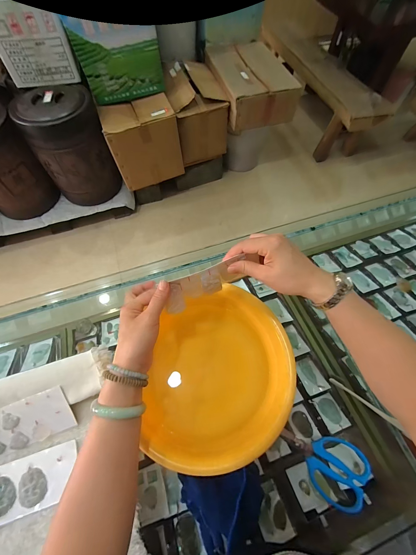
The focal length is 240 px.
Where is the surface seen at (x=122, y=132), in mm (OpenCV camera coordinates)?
(-440, -742, 1254)

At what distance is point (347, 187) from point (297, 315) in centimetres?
155.2

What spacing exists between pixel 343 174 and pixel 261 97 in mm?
979

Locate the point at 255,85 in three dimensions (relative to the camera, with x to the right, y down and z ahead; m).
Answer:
(0.268, -1.072, 1.364)

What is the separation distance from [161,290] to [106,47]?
140.2cm

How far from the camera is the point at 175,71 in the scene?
56.88 inches

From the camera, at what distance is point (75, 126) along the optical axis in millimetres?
1227

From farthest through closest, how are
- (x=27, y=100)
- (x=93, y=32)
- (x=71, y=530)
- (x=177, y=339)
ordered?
(x=27, y=100), (x=93, y=32), (x=177, y=339), (x=71, y=530)

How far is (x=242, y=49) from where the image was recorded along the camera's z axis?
1.519 meters

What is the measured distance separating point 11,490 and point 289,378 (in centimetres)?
46.9

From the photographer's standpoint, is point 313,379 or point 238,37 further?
point 238,37

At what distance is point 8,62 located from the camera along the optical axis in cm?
114.4

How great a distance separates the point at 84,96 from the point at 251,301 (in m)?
1.436

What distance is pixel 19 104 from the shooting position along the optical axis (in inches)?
46.59

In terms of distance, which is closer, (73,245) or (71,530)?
(71,530)

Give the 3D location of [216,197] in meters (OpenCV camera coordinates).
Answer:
(0.065, -0.595, 1.821)

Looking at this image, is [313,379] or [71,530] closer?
[71,530]

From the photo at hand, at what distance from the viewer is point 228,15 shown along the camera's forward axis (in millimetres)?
1498

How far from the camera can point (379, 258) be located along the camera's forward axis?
725 mm

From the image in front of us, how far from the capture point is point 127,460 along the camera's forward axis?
0.286 meters

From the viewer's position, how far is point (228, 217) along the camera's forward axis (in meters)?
1.749

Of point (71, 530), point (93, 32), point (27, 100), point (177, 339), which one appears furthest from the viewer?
point (27, 100)

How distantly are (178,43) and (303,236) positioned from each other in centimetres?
150.3
